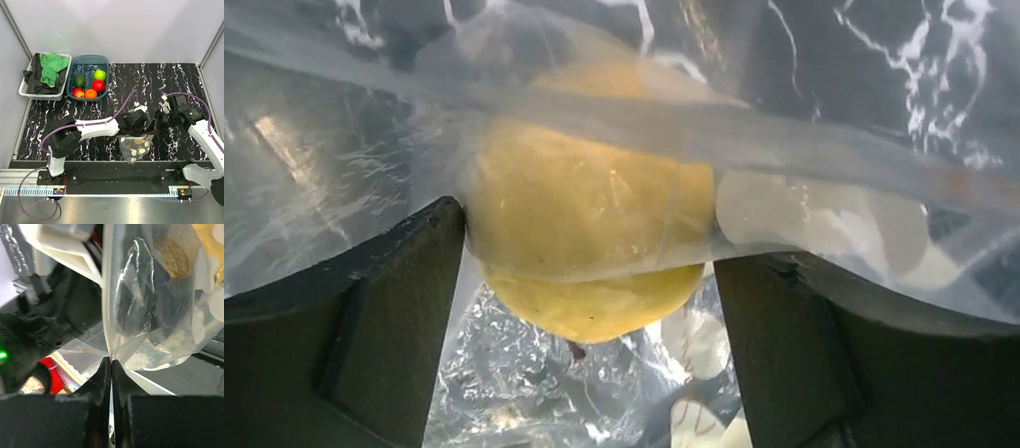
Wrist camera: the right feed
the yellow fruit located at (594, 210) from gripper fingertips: 2.4 cm
